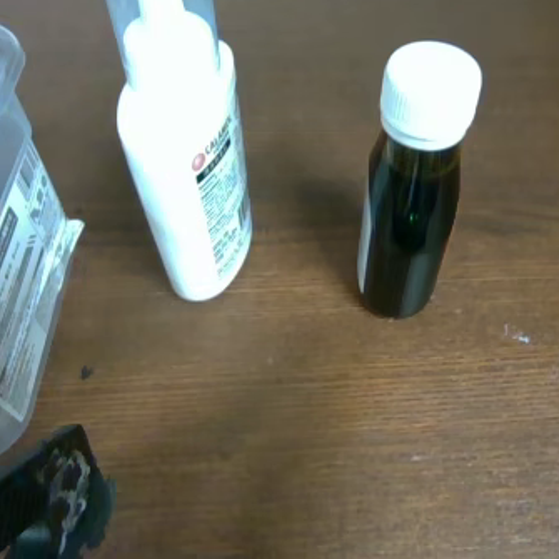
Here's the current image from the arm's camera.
[request] After rotating the image 360 degrees, does the dark bottle near <433, 77> appear to the left of the white bottle near <177, 110>?
[A] yes
[B] no
[reply] B
[request] If something struck the white bottle near <177, 110> on its left as seen in the photo, would the white bottle near <177, 110> move toward the edge or the middle of the frame?
[A] the edge
[B] the middle
[reply] B
